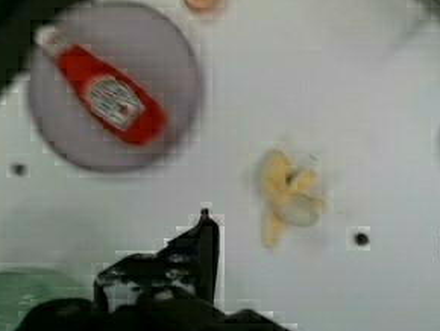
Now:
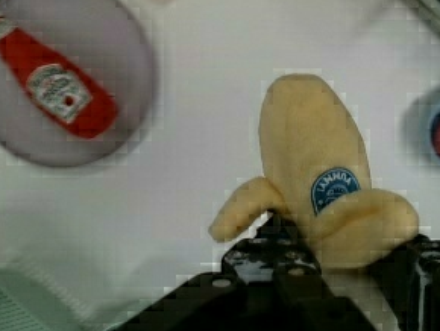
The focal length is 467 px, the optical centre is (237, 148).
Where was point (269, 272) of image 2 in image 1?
on the gripper
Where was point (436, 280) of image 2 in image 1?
on the gripper
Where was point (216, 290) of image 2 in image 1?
on the gripper
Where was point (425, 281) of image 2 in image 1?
on the gripper
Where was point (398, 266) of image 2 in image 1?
on the gripper
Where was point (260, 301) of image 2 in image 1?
on the gripper
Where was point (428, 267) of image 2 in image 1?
on the gripper
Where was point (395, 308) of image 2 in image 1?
moved
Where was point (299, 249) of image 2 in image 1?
on the gripper
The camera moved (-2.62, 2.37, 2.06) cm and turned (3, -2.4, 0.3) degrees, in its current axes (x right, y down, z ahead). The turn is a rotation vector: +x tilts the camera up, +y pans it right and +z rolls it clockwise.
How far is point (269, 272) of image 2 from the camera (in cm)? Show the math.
Match in image 1: it moves with the camera, so can't triangulate
Estimated depth ≈ 11.8 cm
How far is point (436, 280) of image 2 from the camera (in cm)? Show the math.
Match in image 1: it moves with the camera, so can't triangulate
Estimated depth ≈ 11.8 cm
